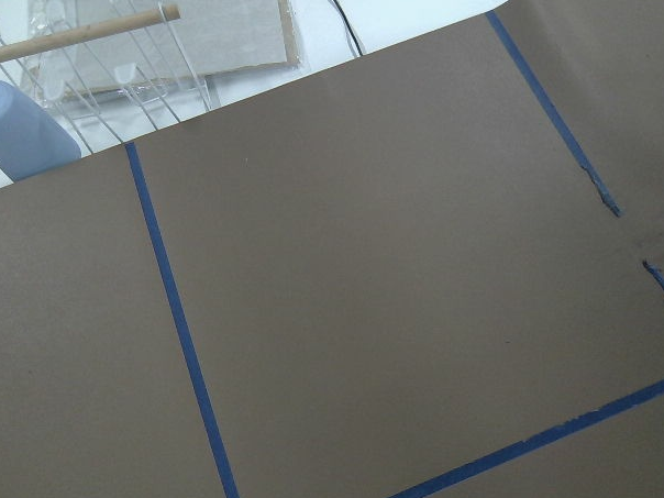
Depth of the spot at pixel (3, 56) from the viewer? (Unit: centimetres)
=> About 46.7 cm.
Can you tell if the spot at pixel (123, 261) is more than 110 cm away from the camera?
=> No.
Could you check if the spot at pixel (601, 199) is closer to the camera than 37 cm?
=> No.
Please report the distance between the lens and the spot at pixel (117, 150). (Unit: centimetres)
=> About 51.8 cm.
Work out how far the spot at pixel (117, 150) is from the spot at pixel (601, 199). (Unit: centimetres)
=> About 47.2 cm.
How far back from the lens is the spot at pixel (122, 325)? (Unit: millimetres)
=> About 459 mm.
